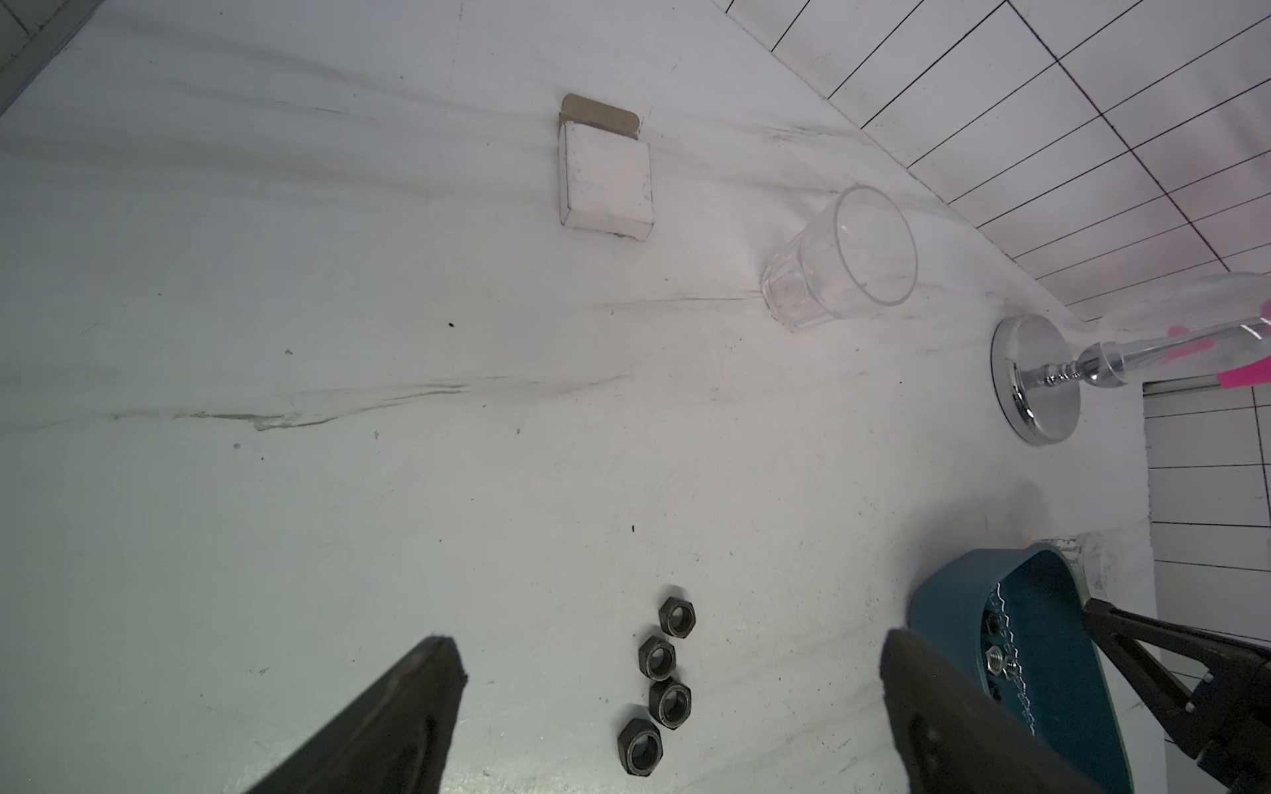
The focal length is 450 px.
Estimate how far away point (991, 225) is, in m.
0.544
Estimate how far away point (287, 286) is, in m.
0.230
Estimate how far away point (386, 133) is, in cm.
26.2
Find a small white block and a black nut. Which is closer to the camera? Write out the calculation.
Small white block: pixel (606, 177), depth ~ 30.3 cm
Black nut: pixel (668, 693), depth ~ 27.4 cm
Comparison: 27.4 < 30.3
Closer: black nut
